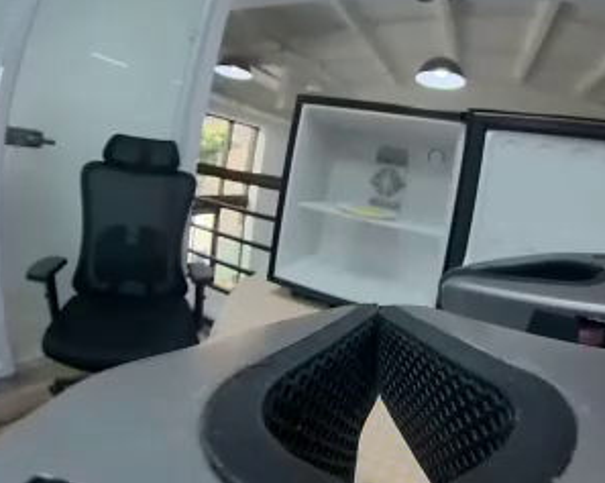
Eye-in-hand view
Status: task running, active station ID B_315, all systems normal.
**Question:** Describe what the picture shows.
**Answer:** A gripper is in the foreground of an indoor room, with an open white-lined cabinet like a mini fridge and a black office chair beyond it.

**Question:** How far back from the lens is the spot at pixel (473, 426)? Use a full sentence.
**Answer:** From where the picture was taken, the spot at pixel (473, 426) is about 67 millimeters away.

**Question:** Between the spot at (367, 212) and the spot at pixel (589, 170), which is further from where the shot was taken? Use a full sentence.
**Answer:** Of the spot at pixel (589, 170) and the spot at (367, 212), the one with the larger depth is the spot at (367, 212).

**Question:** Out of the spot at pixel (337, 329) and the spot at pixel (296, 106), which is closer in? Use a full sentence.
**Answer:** Weighing the spot at pixel (337, 329) against the spot at pixel (296, 106) for camera distance, the nearer is the spot at pixel (337, 329).

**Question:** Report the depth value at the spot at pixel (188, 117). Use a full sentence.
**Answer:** Relative to the camera, the spot at pixel (188, 117) sits at a depth of 1712 millimeters.

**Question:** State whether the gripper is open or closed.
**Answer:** Closed, with the fingertips touching.

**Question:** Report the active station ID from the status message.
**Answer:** The active station ID is B_315.

